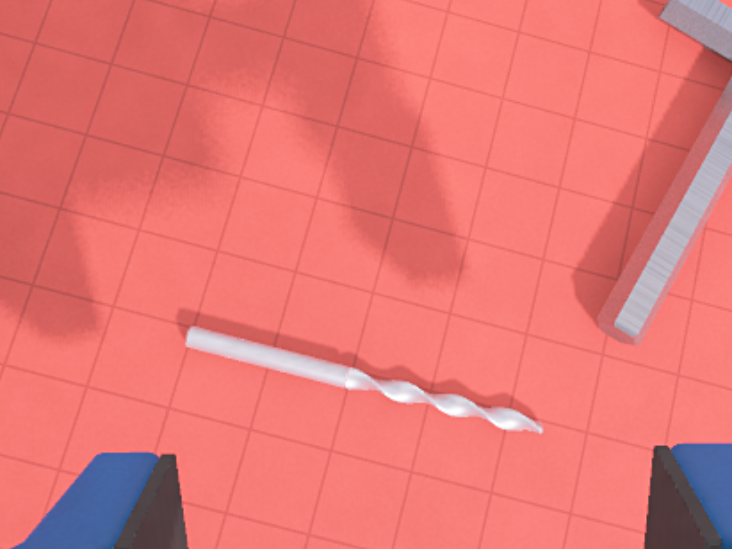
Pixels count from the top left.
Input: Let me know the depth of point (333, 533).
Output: 14.6 centimetres from the camera.
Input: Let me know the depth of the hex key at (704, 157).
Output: 15.6 centimetres from the camera.
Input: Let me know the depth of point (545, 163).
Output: 16.3 centimetres from the camera.
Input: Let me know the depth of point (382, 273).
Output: 15.6 centimetres from the camera.
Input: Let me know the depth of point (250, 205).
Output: 15.7 centimetres from the camera.
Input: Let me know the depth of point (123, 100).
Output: 16.0 centimetres from the camera.
